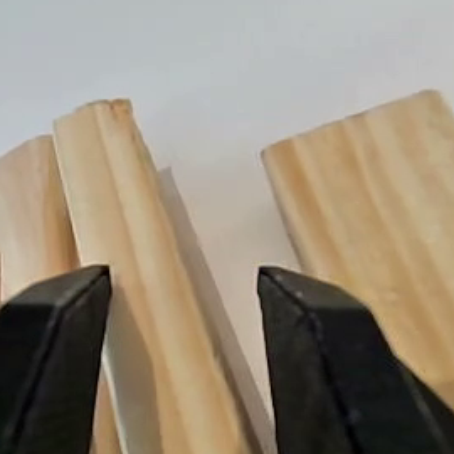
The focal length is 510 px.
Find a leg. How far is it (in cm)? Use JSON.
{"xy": [135, 195], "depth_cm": 12.0}
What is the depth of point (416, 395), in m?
0.067
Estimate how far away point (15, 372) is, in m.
0.065
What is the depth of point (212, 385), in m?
0.093
